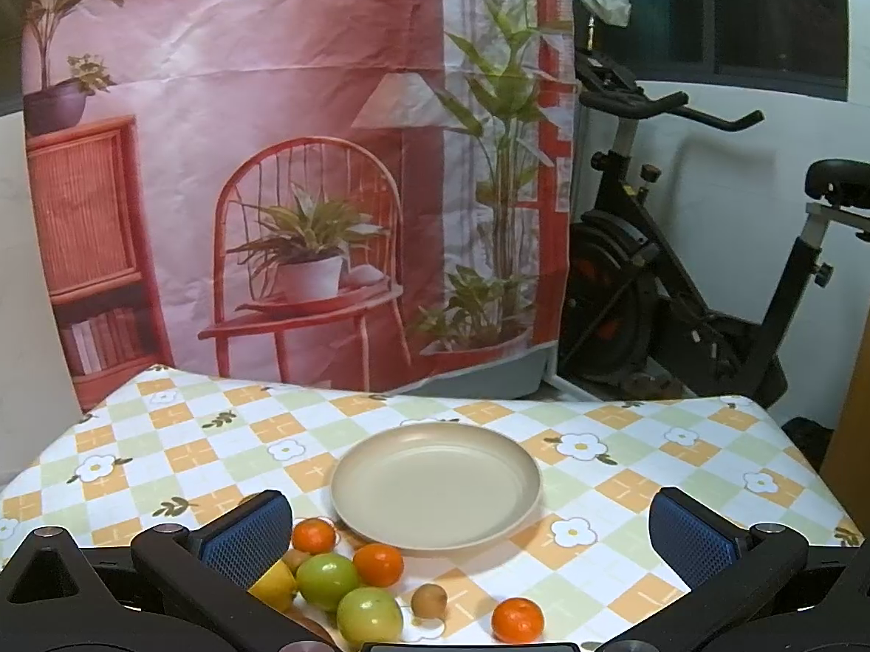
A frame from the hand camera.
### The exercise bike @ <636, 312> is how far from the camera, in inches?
That's 57.3 inches.

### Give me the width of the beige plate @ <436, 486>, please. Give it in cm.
I'd say 19.6 centimeters.

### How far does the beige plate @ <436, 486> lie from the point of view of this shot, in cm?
About 52.8 centimeters.

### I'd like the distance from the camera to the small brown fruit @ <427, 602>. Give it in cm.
Its depth is about 37.5 centimeters.

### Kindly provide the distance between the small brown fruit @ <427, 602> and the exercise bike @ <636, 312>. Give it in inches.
They're about 48.2 inches apart.

